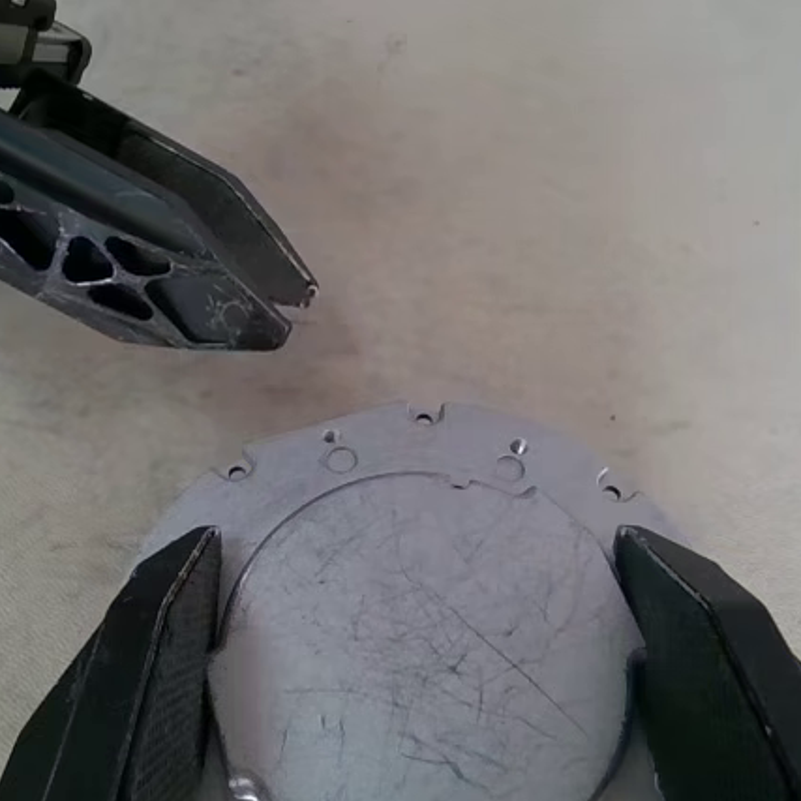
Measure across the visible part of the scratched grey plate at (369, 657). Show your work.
Real size ~ 5.4 cm
Edge pixels: (214, 665), (636, 644)
Apparent size = sqrt((636 - 214)**2 + (665 - 644)**2) = 423 px
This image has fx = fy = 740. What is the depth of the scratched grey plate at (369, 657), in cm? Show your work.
Distance from the camera = focal length * real size / apparent size = 740 * 5.4 / 423 = 9.4 cm
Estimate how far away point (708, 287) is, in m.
0.179
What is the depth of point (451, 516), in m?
0.105
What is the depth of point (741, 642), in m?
0.075
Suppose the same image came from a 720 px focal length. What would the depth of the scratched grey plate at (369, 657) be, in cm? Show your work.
Distance from the camera = focal length * real size / apparent size = 720 * 5.4 / 423 = 9.2 cm
